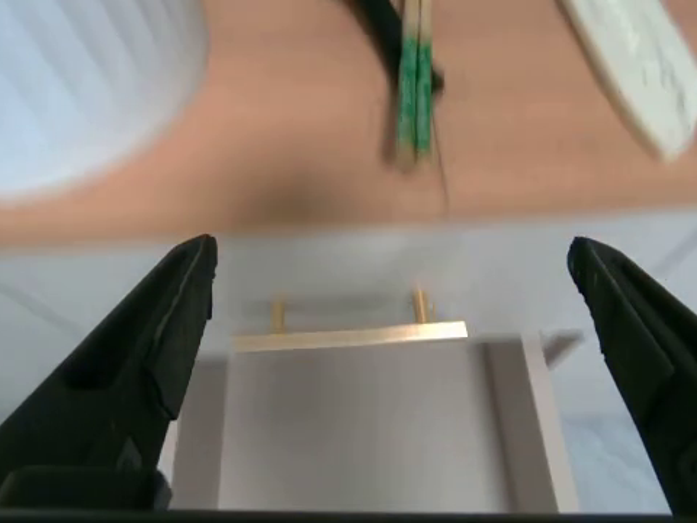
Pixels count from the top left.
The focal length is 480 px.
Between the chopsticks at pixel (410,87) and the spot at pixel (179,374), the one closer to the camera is the spot at pixel (179,374).
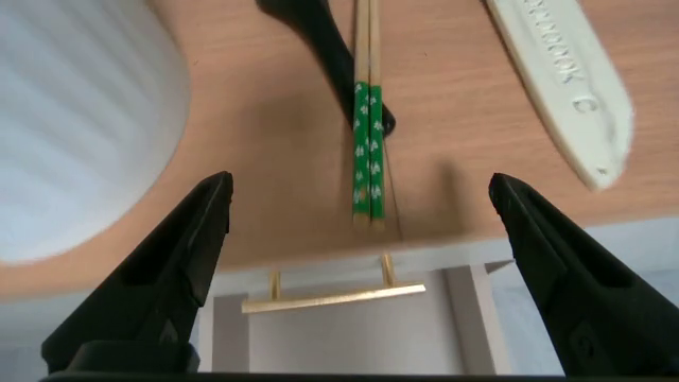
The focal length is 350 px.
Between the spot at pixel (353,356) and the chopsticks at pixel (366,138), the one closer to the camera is the chopsticks at pixel (366,138).
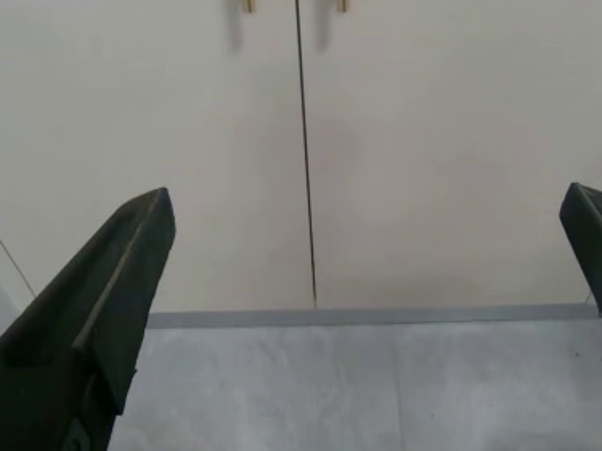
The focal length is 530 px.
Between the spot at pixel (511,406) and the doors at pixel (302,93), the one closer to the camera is the doors at pixel (302,93).
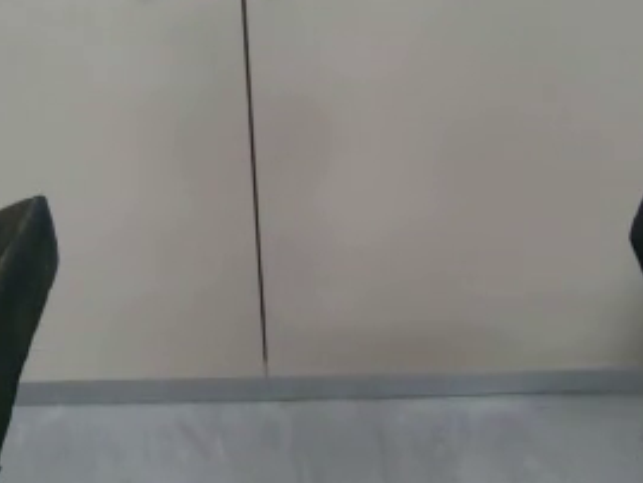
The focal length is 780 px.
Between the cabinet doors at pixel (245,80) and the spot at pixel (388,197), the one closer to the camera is the cabinet doors at pixel (245,80).
